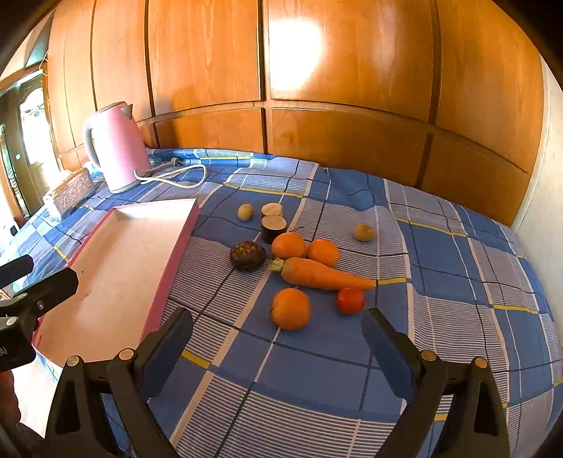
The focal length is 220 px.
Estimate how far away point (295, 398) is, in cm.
14.6
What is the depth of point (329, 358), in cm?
17.3
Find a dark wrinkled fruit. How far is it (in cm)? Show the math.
Pixel: (247, 255)
Edge pixels: (231, 263), (263, 247)
Apparent span = sqrt((263 - 231)**2 + (263 - 247)**2) = 36 px
Actual span ~ 4.2 cm
Distance = focal length * actual span / apparent span = 220 * 4.2 / 36 = 25.7 cm
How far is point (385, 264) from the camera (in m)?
0.257
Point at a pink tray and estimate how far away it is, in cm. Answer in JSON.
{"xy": [126, 264], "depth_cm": 25.7}
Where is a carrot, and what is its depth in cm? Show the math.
Pixel: (298, 271)
Edge pixels: (270, 266), (376, 284)
Apparent span = sqrt((376 - 270)**2 + (284 - 266)**2) = 108 px
Actual span ~ 12.0 cm
Distance = focal length * actual span / apparent span = 220 * 12.0 / 108 = 24.4 cm
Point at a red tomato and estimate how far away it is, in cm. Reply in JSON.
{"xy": [350, 299], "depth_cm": 20.3}
